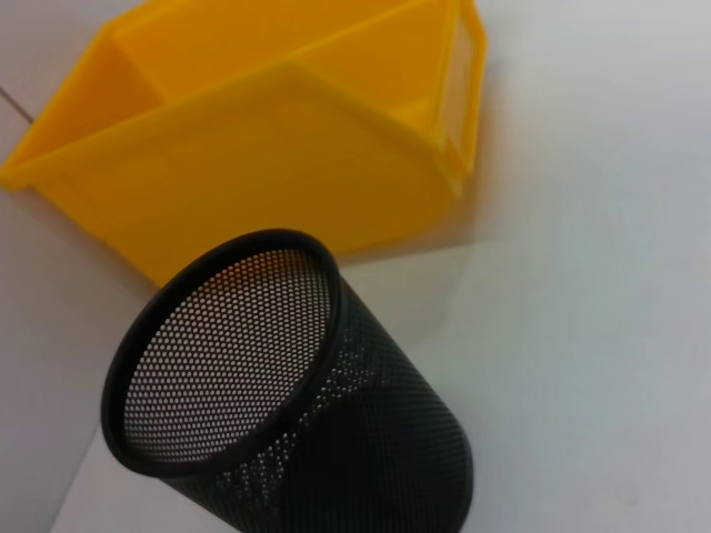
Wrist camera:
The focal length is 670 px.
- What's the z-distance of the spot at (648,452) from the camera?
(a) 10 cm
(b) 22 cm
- (b)
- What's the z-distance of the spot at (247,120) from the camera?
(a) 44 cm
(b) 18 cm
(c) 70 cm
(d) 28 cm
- (d)
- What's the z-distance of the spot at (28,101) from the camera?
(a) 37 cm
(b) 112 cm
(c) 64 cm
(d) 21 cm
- (a)
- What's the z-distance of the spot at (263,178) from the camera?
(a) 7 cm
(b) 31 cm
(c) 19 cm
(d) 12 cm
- (b)
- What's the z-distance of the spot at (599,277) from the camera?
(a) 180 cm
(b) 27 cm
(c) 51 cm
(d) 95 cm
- (b)
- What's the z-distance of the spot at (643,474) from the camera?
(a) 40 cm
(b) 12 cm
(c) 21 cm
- (c)
